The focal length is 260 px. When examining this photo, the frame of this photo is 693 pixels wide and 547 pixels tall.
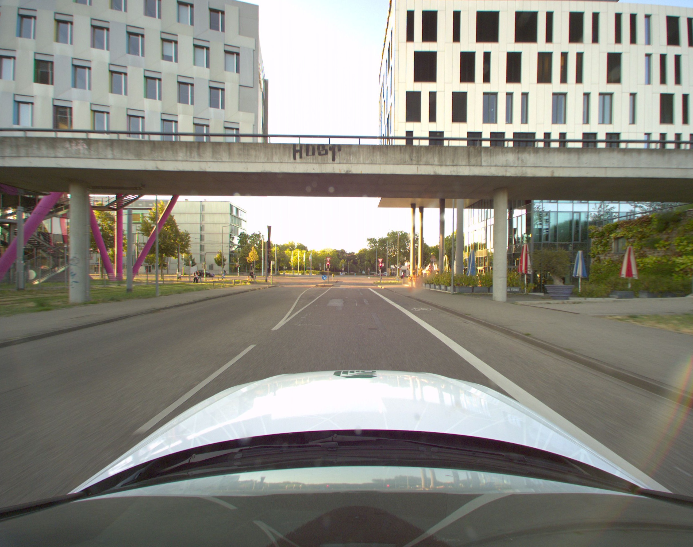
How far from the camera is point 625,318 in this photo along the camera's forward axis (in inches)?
286

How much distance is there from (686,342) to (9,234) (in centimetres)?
4554

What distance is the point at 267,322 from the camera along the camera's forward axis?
8295 millimetres

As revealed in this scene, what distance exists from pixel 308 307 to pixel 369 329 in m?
5.15

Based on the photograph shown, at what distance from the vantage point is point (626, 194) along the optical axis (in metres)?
13.5

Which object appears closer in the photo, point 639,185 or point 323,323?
point 323,323

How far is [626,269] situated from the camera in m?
16.4

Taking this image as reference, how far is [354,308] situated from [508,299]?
8.84m

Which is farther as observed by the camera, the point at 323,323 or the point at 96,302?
the point at 96,302

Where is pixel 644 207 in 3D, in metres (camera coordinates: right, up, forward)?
(25.70, 5.60, 22.75)

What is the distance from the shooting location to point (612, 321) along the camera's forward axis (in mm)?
6938

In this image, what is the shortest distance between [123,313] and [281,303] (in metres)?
6.39

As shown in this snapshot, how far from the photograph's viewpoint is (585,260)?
1969 cm

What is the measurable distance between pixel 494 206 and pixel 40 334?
17110 millimetres

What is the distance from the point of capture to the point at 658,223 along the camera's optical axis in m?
17.5

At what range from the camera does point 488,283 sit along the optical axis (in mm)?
17530

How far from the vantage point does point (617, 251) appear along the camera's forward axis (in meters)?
20.8

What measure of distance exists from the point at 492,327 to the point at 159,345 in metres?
8.11

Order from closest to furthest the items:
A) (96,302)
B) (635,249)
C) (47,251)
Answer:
(96,302) < (635,249) < (47,251)

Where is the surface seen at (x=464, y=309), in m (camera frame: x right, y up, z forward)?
(4.17, -1.39, 9.59)

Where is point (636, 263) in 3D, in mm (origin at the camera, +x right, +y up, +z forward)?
(20714, 595, 18855)

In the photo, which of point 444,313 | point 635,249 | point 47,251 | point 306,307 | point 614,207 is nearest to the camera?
point 444,313

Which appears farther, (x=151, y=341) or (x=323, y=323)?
(x=323, y=323)
